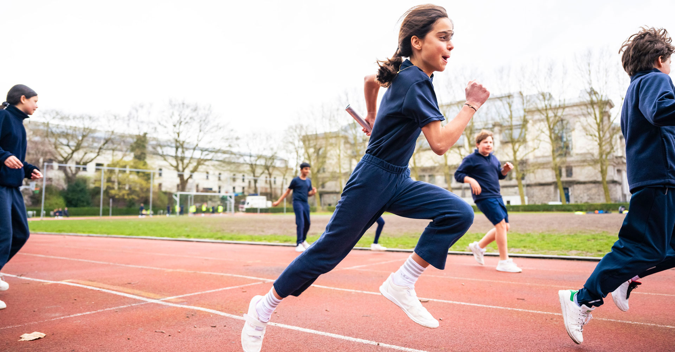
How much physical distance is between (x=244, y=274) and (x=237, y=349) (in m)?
3.60

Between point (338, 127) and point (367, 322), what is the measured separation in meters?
44.4

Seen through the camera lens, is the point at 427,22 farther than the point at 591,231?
No

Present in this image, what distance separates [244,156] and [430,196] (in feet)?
169

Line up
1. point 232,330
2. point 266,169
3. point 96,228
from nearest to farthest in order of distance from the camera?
1. point 232,330
2. point 96,228
3. point 266,169

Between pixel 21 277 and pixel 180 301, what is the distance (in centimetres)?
331

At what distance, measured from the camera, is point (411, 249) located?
32.2 ft

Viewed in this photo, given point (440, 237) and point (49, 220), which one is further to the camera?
point (49, 220)

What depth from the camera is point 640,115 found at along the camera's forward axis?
3.01 m

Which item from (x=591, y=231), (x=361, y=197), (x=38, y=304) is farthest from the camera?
(x=591, y=231)

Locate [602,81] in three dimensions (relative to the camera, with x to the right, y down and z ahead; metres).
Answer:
(21.09, -7.51, 35.28)

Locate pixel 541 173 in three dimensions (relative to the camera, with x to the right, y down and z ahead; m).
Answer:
(25.81, -0.33, 56.12)

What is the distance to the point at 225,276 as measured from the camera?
629 cm

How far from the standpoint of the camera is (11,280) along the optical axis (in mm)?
6004

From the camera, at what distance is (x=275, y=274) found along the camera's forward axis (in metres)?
6.58

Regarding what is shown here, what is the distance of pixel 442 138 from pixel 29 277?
6.38m

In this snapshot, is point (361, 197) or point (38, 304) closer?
point (361, 197)

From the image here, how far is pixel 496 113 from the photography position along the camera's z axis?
1916 inches

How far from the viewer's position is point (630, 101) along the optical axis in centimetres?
309

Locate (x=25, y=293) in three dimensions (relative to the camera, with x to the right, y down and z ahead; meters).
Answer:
(-3.52, 1.32, 5.00)

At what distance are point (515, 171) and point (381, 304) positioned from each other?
47.3 meters

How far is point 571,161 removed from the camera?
175ft

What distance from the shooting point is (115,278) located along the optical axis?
6090 mm
